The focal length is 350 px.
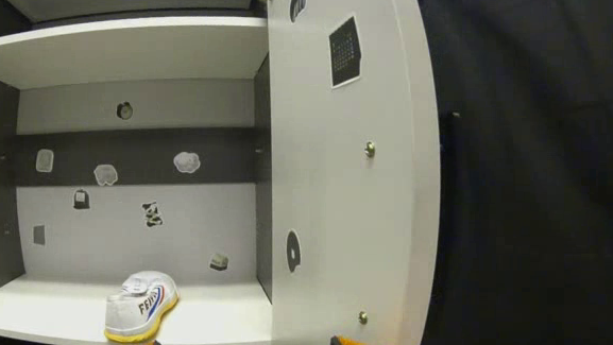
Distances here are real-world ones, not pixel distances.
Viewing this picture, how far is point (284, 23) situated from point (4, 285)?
0.70 metres

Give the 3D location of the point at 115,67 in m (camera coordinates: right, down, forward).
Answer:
(-0.323, -0.215, 0.497)

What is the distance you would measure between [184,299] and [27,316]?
0.885 ft

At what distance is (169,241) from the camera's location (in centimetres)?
60.8

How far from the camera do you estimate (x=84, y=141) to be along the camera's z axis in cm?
55.6

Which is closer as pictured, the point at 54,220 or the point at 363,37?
the point at 363,37

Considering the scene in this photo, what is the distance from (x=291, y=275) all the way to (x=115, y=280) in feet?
1.51

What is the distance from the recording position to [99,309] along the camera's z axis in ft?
1.37

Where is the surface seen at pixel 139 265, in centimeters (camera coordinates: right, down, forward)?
(-32.4, 21.1, 58.8)

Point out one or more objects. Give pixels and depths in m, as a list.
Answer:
- shoe cabinet [123, 114]: 0.582 m

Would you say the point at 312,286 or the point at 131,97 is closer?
the point at 312,286

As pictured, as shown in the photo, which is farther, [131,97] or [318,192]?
[131,97]

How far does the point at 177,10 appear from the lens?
0.58 metres

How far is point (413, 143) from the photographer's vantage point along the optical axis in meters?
0.13

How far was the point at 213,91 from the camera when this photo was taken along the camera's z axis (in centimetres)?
63.7

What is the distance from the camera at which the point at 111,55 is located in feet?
1.45

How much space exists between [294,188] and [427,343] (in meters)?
0.93

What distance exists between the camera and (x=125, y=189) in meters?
0.58
